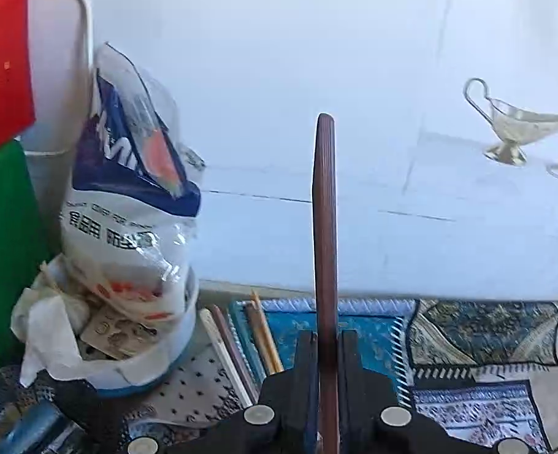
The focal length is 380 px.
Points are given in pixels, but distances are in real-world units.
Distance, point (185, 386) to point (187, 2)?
379 millimetres

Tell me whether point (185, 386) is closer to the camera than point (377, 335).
yep

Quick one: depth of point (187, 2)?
290 millimetres

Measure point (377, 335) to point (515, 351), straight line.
208 millimetres

